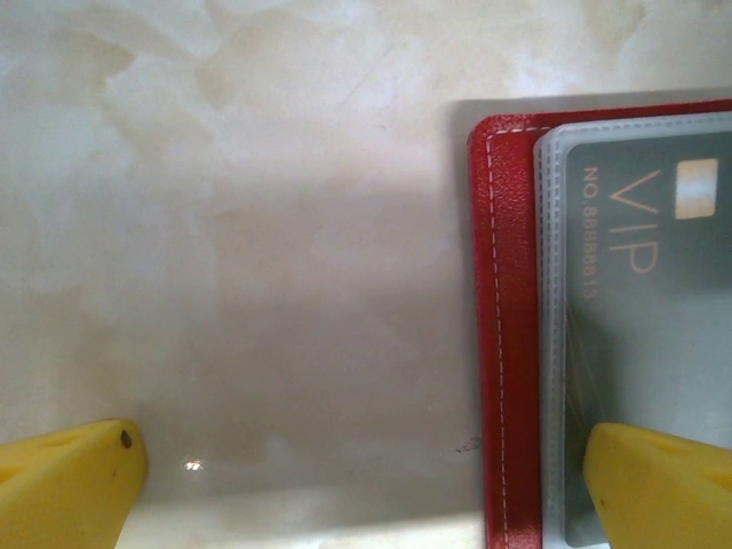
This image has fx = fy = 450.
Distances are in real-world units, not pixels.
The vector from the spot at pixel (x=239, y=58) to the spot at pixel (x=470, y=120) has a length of 5 cm.
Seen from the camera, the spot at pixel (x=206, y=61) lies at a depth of 9 cm.
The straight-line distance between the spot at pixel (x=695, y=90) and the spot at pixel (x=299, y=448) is 11 cm.
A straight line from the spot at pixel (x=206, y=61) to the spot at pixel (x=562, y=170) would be 7 cm long.
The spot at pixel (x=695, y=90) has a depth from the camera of 10 cm.
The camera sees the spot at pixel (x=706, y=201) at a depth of 9 cm.
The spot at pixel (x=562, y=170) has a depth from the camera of 8 cm.
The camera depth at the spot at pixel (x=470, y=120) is 9 cm.
